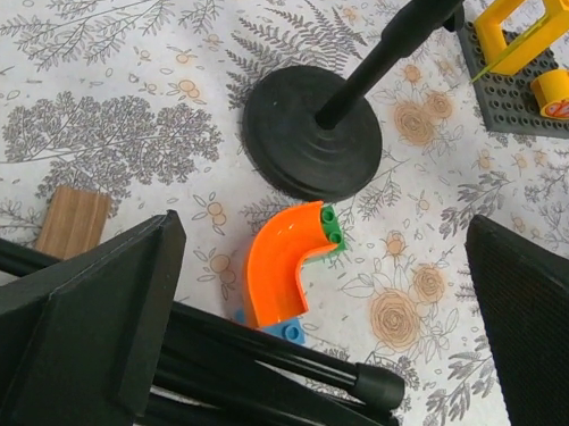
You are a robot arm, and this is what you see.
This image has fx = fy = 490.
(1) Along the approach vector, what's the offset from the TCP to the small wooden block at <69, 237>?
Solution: About 56 mm.
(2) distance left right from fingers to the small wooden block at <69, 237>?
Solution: Left by 140 mm.
